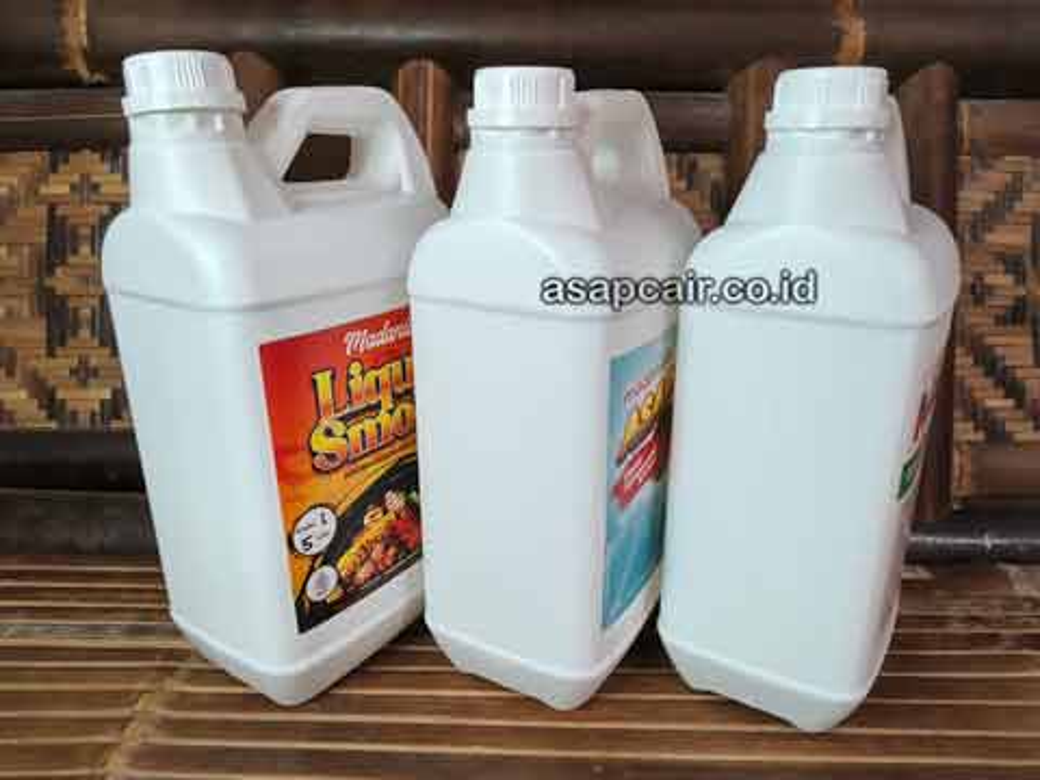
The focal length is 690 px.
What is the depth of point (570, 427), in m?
0.34
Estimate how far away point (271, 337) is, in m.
0.34
